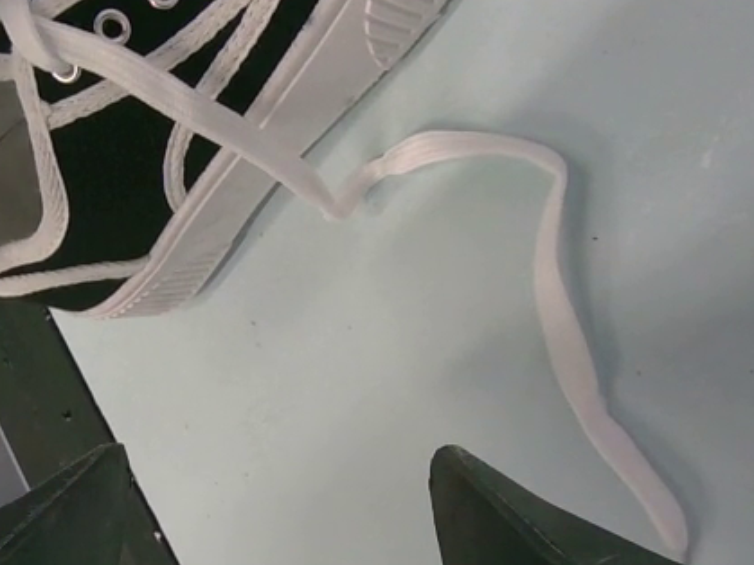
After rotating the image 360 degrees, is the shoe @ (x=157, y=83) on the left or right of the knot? Right
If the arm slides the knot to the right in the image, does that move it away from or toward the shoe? Toward
